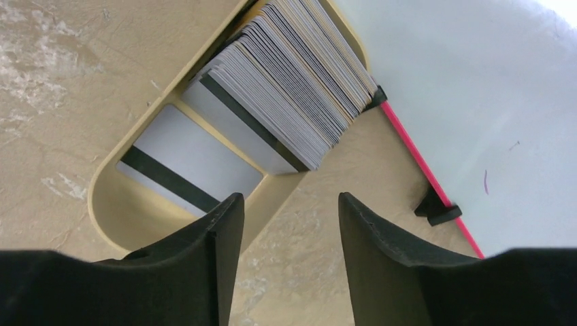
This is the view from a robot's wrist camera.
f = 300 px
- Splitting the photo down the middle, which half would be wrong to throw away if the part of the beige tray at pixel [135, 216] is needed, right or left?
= left
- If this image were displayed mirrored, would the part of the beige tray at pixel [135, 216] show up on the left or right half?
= right
